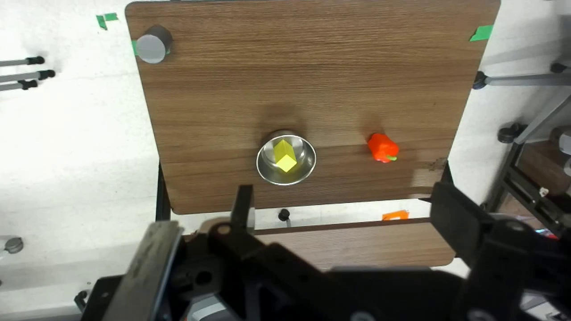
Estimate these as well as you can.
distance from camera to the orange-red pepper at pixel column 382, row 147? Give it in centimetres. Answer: 64.8 centimetres
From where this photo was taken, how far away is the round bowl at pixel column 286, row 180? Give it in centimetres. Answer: 71.0 centimetres
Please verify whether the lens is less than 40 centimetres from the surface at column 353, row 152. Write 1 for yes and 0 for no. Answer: 0
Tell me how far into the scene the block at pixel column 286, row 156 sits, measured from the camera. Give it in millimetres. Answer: 649 millimetres
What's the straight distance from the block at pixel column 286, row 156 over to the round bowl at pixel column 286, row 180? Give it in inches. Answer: 3.1 inches
